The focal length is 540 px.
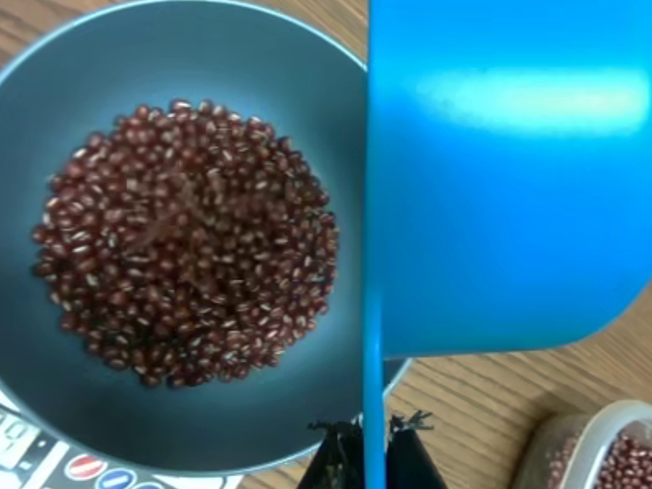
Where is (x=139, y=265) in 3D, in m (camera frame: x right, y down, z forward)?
(-0.074, 0.009, 0.223)

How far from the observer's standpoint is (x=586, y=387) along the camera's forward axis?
0.354 m

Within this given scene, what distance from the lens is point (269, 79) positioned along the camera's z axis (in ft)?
0.765

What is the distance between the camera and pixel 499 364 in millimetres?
333

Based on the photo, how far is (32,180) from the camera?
0.679ft

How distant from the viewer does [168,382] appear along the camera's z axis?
0.226 meters

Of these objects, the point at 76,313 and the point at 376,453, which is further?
the point at 76,313

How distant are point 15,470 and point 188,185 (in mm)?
138

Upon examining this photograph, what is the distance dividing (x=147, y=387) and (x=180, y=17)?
14.1 cm

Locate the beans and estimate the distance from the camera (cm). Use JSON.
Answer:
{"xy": [185, 244], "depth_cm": 22.9}

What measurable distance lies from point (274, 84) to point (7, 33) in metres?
0.133

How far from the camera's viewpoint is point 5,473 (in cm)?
23.3

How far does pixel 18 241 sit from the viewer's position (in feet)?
0.670

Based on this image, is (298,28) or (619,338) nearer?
(298,28)

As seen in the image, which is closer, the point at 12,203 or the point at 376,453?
the point at 376,453

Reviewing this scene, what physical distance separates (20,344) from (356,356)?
0.399ft

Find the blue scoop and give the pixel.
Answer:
(524, 158)

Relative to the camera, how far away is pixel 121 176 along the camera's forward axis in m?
0.224

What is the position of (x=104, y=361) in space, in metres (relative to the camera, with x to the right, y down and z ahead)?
(-0.086, 0.046, 0.218)
